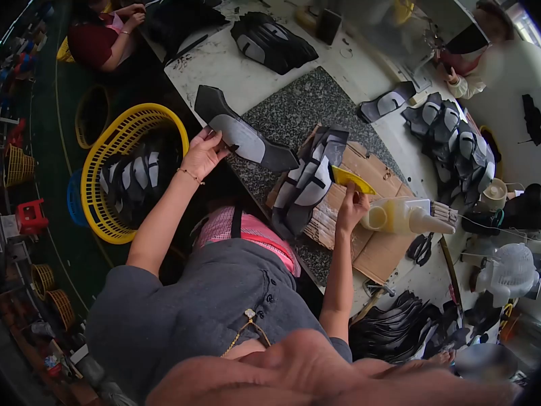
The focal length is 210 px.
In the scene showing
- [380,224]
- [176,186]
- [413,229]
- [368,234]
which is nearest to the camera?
[176,186]

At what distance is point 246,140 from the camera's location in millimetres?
410

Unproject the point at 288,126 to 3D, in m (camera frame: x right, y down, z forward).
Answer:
(0.053, -0.217, 0.566)

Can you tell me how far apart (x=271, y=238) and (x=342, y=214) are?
0.580ft

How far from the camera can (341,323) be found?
353mm

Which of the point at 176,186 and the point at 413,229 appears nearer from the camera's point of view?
the point at 176,186

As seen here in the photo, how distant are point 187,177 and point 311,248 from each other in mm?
401

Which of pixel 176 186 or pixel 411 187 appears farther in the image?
pixel 411 187

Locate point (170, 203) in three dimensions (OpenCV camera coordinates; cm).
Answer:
(-18.8, 0.2, 35.8)

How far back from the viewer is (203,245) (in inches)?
17.75

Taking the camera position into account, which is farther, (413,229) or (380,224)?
(380,224)

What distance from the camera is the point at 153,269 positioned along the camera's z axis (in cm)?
31.6

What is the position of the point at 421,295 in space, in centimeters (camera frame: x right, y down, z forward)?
(58.7, 36.0, 58.6)

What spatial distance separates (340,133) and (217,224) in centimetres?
42.4

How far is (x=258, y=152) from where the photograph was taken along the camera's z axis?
1.460 ft

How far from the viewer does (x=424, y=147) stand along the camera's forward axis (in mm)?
551

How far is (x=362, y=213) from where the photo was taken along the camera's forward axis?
0.439m

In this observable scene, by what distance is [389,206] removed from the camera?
522 mm

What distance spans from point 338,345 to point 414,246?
1.603ft

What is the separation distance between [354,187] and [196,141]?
1.181ft

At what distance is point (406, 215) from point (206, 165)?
505mm

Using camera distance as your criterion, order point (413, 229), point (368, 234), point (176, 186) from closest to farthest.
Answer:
point (176, 186), point (413, 229), point (368, 234)

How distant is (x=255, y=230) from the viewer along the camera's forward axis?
1.663 feet
